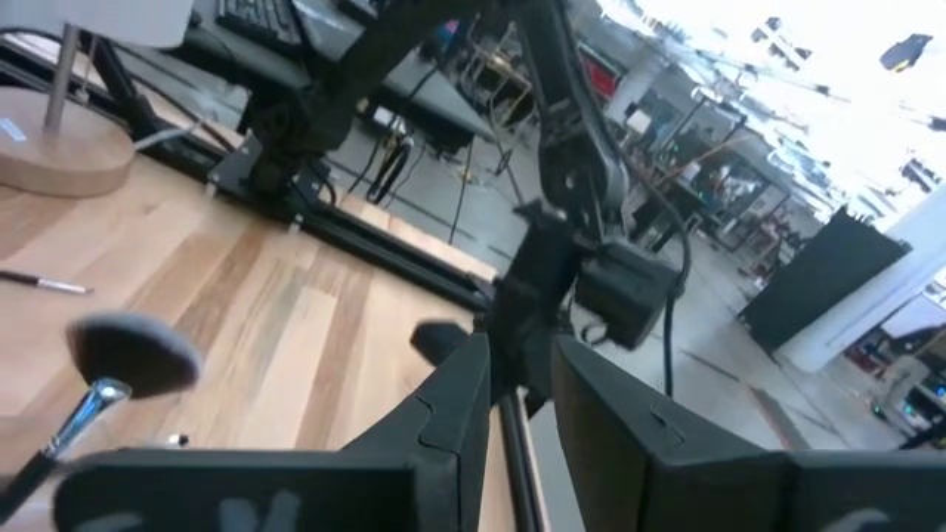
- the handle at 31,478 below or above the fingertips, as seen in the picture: below
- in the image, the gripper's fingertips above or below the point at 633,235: below
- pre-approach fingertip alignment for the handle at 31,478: 23.1 centimetres to the left, then 12.5 centimetres down
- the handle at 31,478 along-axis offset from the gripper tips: 8.9 centimetres
